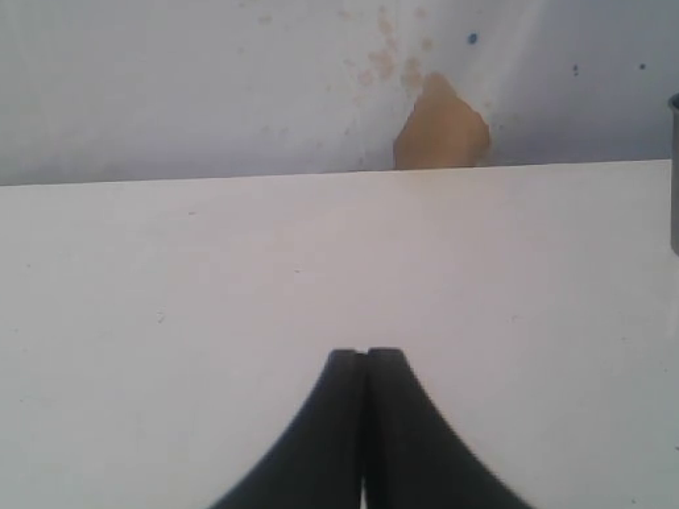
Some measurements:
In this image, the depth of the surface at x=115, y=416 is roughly 15.8 in.
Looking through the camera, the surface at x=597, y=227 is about 22.3 in away.
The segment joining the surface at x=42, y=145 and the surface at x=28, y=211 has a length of 5.0 in.
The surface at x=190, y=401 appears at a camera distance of 16.0 in.
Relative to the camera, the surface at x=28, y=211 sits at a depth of 27.4 in.
